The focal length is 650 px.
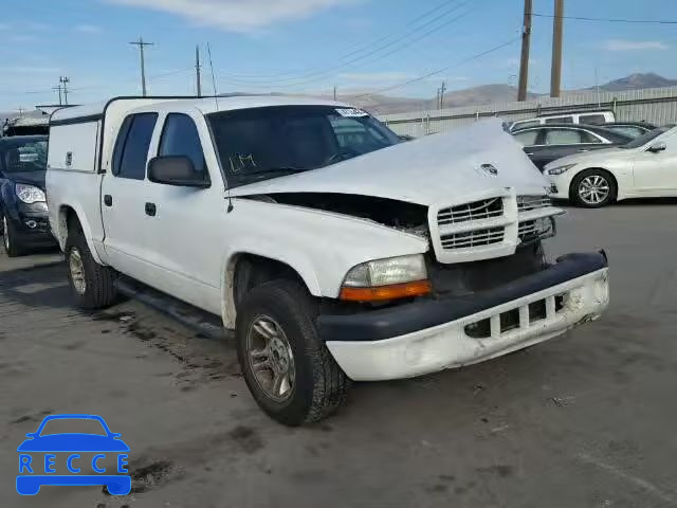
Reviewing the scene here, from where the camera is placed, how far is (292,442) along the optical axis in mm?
3330

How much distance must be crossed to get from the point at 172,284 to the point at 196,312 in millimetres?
257

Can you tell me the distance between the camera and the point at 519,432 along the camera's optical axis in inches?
130

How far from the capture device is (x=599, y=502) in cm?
269

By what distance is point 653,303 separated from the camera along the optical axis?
534cm

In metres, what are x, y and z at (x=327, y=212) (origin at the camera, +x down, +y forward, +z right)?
(-0.21, 3.27, -0.06)

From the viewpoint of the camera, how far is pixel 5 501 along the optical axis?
115 inches

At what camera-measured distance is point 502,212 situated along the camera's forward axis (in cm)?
333

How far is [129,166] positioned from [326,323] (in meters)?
2.78

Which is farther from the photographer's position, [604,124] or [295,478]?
[604,124]

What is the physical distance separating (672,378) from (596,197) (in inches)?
317

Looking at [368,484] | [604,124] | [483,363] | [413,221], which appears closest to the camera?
[368,484]

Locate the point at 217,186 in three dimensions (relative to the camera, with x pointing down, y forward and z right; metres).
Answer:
(-0.41, 3.92, -0.73)

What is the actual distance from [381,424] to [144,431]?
4.23 feet

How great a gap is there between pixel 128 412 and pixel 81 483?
75 cm

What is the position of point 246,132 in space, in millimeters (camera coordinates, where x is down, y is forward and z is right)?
(-794, 4234, -600)

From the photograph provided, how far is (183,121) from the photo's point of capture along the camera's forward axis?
4.44 metres

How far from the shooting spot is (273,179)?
3.90 metres

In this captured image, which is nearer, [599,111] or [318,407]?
[318,407]

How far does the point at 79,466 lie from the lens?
10.5 feet

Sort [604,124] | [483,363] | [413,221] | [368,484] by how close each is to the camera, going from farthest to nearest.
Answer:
[604,124]
[483,363]
[413,221]
[368,484]

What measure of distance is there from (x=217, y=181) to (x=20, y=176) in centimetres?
700

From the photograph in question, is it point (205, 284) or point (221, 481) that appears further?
point (205, 284)
